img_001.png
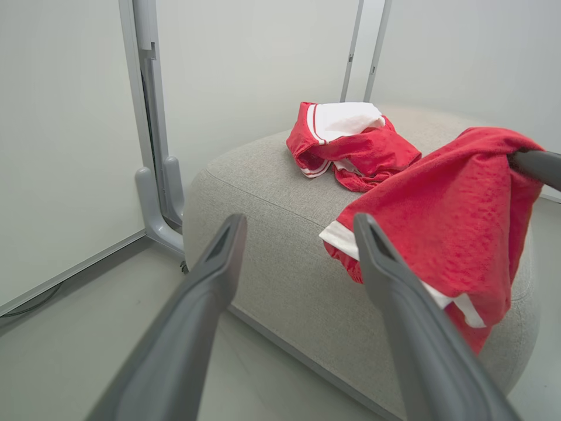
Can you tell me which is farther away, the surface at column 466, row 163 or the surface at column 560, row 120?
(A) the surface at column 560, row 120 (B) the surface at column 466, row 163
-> (A)
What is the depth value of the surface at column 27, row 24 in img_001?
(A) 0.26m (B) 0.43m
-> (B)
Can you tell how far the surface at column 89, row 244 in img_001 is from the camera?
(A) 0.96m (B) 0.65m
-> (B)
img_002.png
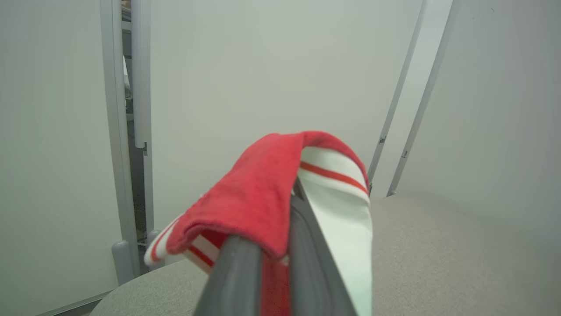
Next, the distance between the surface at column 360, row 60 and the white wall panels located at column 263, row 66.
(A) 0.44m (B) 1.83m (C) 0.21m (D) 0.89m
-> (A)
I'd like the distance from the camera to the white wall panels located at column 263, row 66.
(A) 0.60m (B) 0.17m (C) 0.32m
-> (A)
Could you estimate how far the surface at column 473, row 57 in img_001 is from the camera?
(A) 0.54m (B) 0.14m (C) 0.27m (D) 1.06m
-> (D)
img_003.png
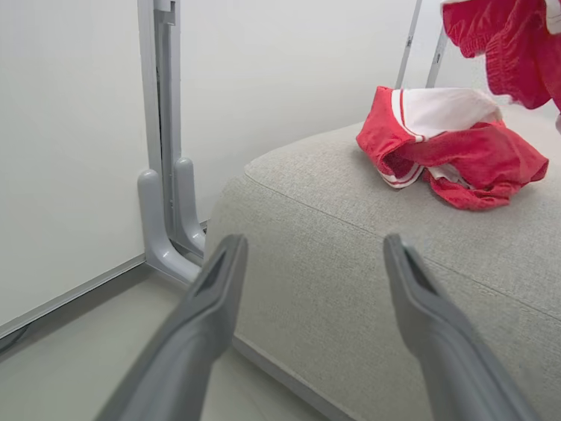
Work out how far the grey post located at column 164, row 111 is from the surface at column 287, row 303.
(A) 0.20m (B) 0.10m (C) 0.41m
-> (C)
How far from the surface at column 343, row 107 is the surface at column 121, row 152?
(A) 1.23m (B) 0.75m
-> (B)
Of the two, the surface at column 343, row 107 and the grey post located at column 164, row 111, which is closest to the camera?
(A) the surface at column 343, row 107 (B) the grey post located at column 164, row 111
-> (B)
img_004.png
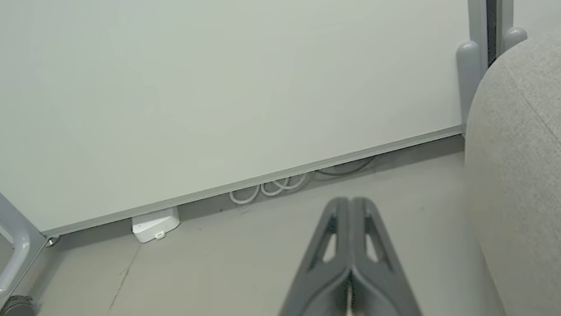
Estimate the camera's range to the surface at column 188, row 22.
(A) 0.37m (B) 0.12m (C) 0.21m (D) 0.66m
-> (D)
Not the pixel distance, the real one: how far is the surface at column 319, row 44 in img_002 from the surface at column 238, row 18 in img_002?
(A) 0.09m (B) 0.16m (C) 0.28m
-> (C)
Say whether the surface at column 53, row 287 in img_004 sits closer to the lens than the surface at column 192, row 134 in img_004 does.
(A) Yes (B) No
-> (B)
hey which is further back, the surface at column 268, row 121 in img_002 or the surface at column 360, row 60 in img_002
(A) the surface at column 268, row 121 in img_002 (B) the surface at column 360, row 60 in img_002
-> (B)
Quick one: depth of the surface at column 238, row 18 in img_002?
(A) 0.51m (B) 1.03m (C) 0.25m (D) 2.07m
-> (A)
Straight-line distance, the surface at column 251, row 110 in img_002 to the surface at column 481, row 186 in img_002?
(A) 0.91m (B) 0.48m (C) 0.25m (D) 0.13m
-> (A)
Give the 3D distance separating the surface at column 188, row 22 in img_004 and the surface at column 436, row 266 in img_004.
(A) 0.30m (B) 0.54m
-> (B)
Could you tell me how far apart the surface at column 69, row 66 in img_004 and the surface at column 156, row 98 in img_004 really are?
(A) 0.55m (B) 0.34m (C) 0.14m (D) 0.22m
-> (C)
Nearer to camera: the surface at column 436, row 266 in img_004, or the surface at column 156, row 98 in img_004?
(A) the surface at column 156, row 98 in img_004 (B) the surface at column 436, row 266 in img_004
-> (B)
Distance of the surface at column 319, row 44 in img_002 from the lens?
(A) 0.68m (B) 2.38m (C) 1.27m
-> (A)
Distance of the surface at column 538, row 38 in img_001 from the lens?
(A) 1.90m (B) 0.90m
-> (B)
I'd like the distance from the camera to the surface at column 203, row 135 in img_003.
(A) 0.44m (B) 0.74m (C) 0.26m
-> (B)
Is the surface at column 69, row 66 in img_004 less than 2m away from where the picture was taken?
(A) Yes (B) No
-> (A)
